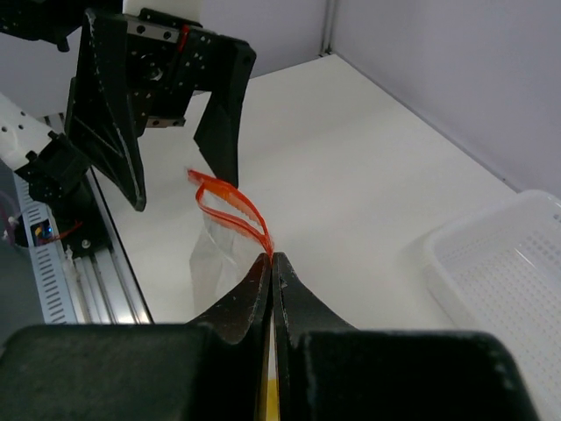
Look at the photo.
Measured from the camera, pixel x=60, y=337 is 33 mm away.
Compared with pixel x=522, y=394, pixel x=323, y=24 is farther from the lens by 944 mm.
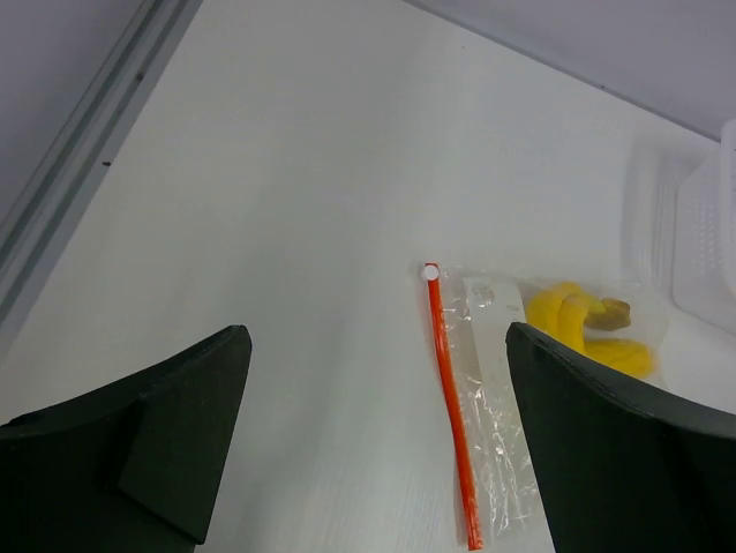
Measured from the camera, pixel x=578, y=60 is 652 mm away.
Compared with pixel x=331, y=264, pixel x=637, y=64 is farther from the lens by 181 mm.
